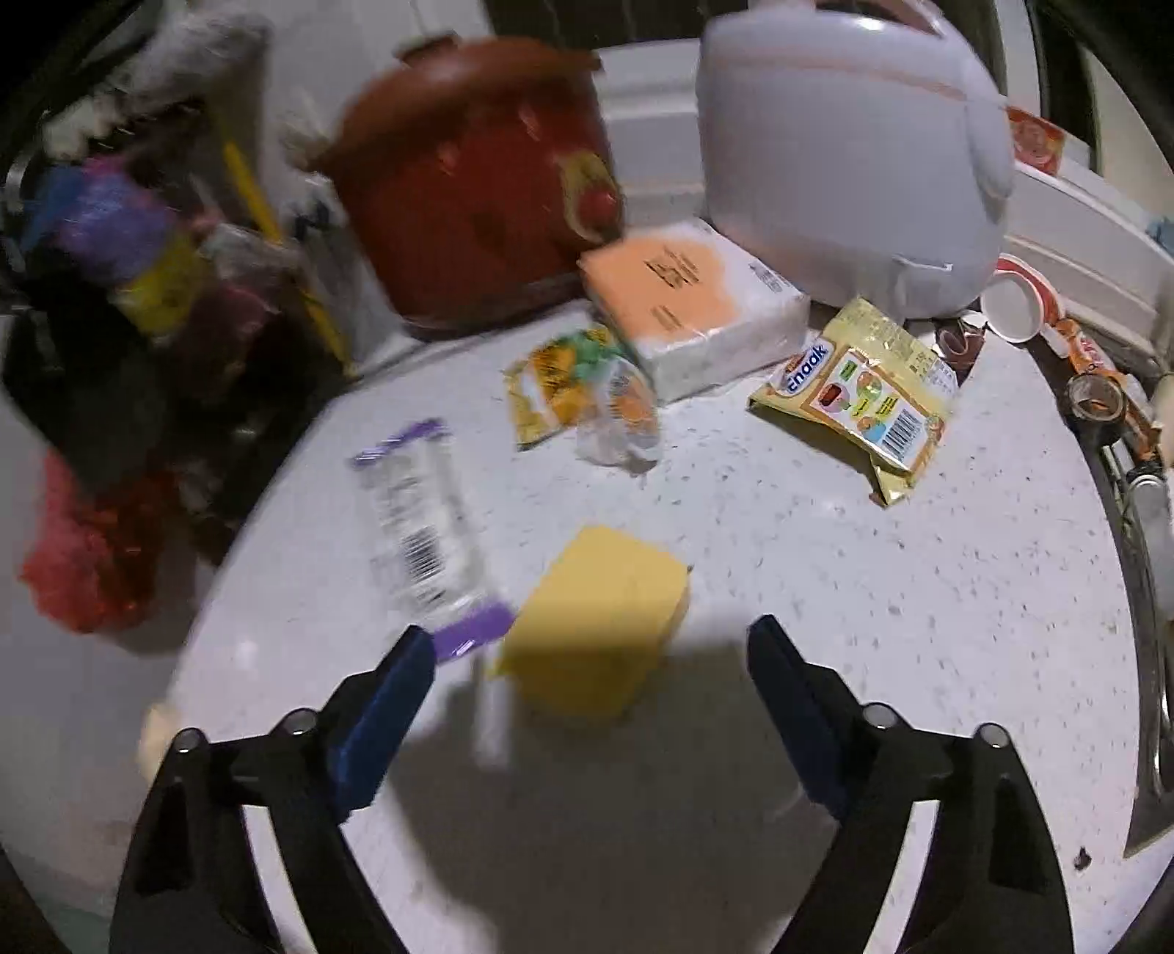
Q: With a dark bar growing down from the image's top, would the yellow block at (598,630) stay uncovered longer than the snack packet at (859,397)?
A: Yes.
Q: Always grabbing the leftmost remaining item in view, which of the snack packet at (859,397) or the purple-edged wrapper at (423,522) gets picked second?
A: The snack packet.
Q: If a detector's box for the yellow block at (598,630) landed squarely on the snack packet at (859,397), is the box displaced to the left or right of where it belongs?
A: Right.
